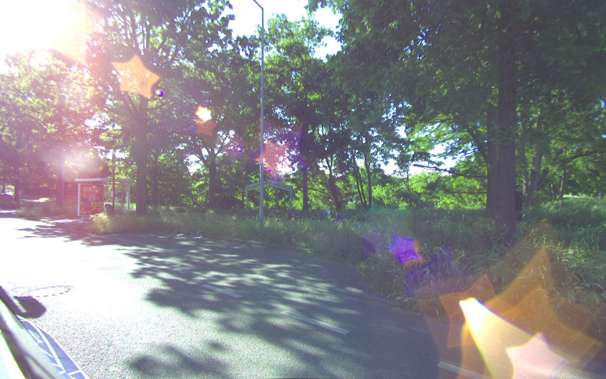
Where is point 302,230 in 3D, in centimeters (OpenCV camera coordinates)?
(15, 131, 1025)

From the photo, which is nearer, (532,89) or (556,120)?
(532,89)

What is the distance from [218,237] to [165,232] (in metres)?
3.27

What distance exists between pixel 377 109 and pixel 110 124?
85.8 ft

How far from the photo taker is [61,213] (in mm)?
23159

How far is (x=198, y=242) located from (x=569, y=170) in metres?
33.5

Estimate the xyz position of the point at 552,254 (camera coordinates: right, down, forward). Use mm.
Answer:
(4125, 1033, 5101)

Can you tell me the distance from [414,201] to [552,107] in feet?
46.2

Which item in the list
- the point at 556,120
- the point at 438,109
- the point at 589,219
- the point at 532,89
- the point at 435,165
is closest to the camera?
the point at 532,89

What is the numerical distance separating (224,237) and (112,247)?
3.38m

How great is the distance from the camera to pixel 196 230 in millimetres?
12189

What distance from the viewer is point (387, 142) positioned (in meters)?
23.4

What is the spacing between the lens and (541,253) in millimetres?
5297

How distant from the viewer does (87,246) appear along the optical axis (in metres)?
9.85

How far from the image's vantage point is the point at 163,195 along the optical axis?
3265 cm

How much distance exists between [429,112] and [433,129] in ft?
68.3

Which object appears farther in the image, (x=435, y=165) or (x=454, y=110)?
(x=435, y=165)

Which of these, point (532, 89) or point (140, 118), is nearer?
point (532, 89)

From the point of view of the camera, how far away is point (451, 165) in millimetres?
24587

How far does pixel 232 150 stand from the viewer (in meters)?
25.3

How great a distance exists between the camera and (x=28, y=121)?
2366cm

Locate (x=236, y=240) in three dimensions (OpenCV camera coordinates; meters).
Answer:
(-1.96, 1.61, 9.98)

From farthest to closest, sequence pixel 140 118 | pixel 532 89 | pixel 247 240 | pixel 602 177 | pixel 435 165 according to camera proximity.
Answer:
1. pixel 602 177
2. pixel 435 165
3. pixel 140 118
4. pixel 247 240
5. pixel 532 89
